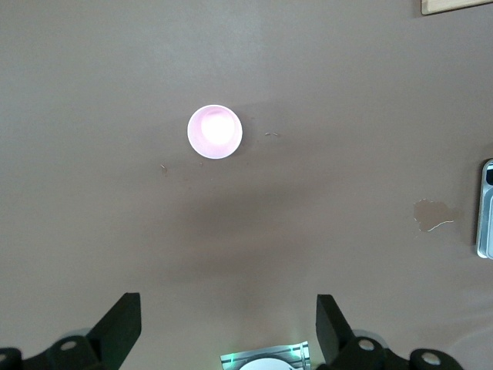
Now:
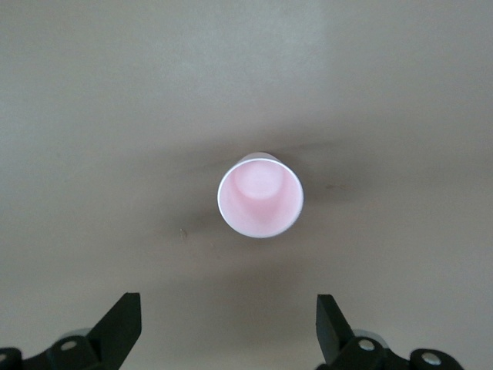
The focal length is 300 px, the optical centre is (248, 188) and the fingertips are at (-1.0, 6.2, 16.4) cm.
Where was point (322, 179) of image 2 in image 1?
[262, 129]
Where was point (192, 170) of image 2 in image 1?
[171, 121]
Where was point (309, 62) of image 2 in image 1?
[251, 46]
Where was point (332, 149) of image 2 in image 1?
[269, 107]
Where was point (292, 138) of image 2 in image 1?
[240, 98]
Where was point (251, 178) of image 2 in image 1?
[208, 119]
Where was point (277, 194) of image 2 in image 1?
[226, 130]
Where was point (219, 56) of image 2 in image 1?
[189, 40]
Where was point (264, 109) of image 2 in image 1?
[221, 77]
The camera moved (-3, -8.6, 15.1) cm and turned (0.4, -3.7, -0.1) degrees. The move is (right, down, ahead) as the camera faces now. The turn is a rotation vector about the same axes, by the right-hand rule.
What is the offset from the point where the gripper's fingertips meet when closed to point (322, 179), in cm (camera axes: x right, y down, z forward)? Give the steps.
In image 1: (262, 129)
Lens distortion: small
Corrected for the turn = (262, 129) rotated by (-0.4, 3.7, 0.1) degrees = (282, 131)
Shift in y = 131 - 179 = -48 px
Pixels from centre = 131 - 188 = -57 px
Depth = (focal length * move down - pixels from centre * move ahead) / shift = (300 * (-8.6) - (-57) * 15.1) / (-48) = (-2580 - (-860.7)) / (-48) = -1719.3 / (-48) = 35.8 cm
Right of the camera = (x - centre x) * depth / focal length = (322 - 248) * 35.8 / 300 = 8.8 cm
Down from the camera = (y - centre y) * depth / focal length = (179 - 188) * 35.8 / 300 = -1.1 cm
From the fingertips = (right, down, depth) - fingertips = (8.8, -1.1, 35.8) - (-1.0, 6.2, 16.4) = (9.8, -7.3, 19.4) cm
Between the fingers? no
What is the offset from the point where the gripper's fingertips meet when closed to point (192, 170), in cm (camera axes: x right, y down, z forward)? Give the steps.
In image 1: (171, 121)
Lens distortion: small
Corrected for the turn = (171, 121) rotated by (-0.4, 3.7, 0.1) degrees = (192, 124)
Shift in y = 124 - 170 = -46 px
Pixels from centre = 124 - 188 = -64 px
Depth = (focal length * move down - pixels from centre * move ahead) / shift = (300 * (-8.6) - (-64) * 15.1) / (-46) = (-2580 - (-966.4)) / (-46) = -1613.6 / (-46) = 35.1 cm
Right of the camera = (x - centre x) * depth / focal length = (192 - 248) * 35.1 / 300 = -6.6 cm
Down from the camera = (y - centre y) * depth / focal length = (170 - 188) * 35.1 / 300 = -2.1 cm
From the fingertips = (right, down, depth) - fingertips = (-6.6, -2.1, 35.1) - (-1.0, 6.2, 16.4) = (-5.6, -8.3, 18.7) cm
Between the fingers? no
